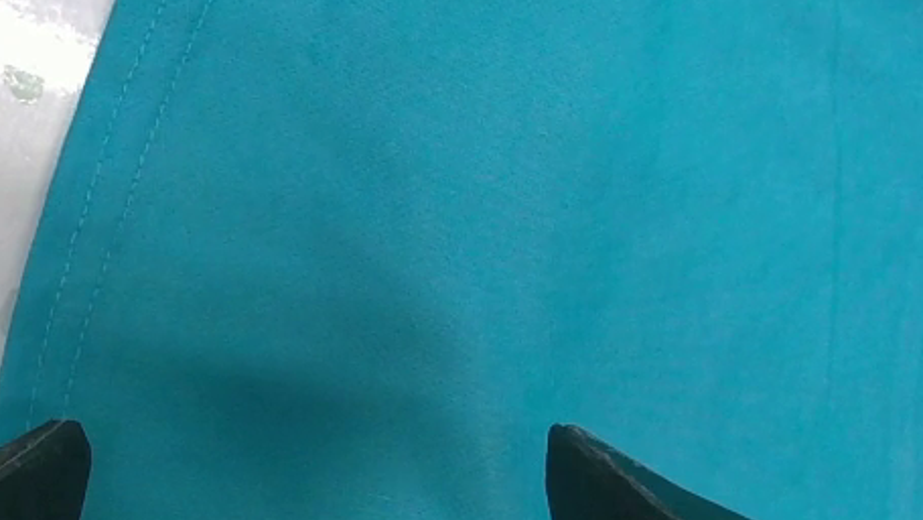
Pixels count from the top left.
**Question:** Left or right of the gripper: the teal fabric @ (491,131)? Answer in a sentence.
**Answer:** In the photo, the teal fabric is found to the right of the gripper.

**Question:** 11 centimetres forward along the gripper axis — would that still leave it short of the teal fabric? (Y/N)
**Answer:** N

